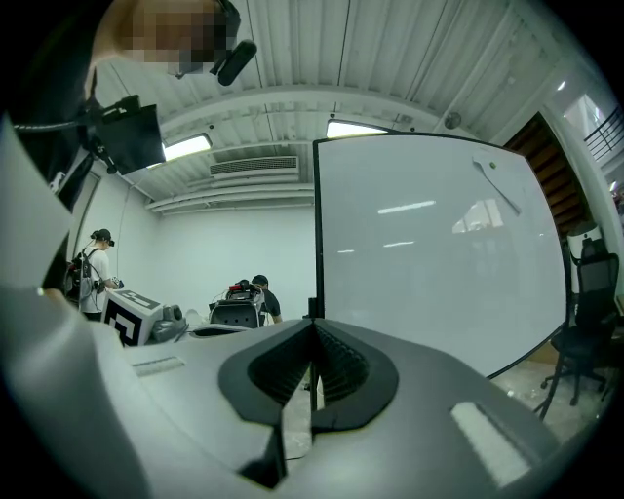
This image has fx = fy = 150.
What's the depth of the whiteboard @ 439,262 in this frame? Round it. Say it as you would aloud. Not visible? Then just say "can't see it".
Thirty-three centimetres.
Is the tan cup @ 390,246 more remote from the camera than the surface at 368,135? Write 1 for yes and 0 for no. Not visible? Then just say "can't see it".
can't see it
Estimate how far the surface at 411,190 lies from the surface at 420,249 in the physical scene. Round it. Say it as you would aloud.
Eighteen centimetres.
